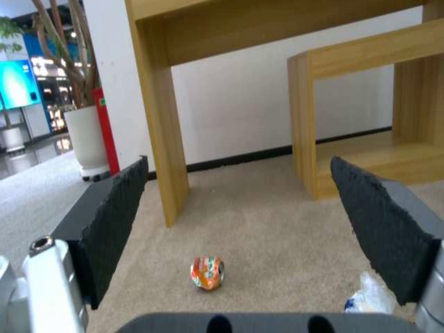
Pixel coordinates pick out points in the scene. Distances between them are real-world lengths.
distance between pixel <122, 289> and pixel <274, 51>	126.5 centimetres
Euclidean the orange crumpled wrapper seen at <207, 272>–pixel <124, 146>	118.4 centimetres
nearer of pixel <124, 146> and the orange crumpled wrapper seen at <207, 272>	The orange crumpled wrapper seen at <207, 272>
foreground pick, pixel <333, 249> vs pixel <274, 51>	Pixel <333, 249>
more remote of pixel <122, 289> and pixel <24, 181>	Pixel <24, 181>
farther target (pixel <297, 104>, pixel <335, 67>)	Pixel <297, 104>
